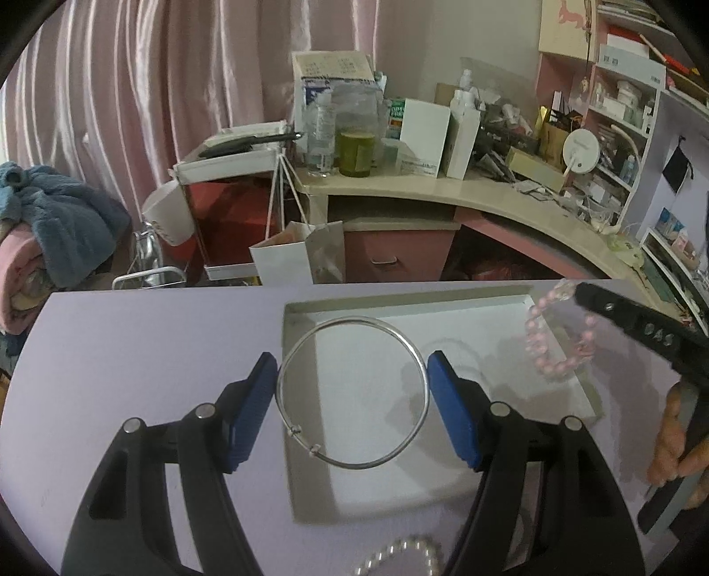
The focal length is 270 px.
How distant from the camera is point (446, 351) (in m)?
0.247

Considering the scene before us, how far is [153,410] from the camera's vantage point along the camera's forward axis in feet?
0.577

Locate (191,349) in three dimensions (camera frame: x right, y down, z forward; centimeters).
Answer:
(-15.8, 5.8, 22.7)

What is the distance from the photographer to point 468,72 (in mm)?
643

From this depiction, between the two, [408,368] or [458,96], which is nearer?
[408,368]

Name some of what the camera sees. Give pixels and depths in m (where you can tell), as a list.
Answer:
- thin silver bangle (401, 341)
- curved beige desk (509, 199): 0.594 m
- lilac table (132, 354): 0.210 m
- paper bag (301, 257): 0.503 m
- pearl bracelet (395, 549)
- shallow grey tray (292, 443)

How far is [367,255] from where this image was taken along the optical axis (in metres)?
0.666

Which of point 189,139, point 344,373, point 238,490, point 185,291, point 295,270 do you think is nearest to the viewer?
point 238,490

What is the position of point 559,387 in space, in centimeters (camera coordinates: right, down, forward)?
(21.9, 10.4, 21.4)

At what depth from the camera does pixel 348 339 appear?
0.251 m

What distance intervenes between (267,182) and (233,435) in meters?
0.676

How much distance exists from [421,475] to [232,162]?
514mm

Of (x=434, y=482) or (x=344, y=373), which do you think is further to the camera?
(x=344, y=373)

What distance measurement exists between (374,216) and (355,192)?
0.352 ft

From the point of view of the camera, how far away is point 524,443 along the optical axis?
0.052m

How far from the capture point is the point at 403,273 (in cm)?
73.7

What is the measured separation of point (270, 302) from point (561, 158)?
103.6cm

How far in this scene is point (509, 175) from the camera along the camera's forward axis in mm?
677
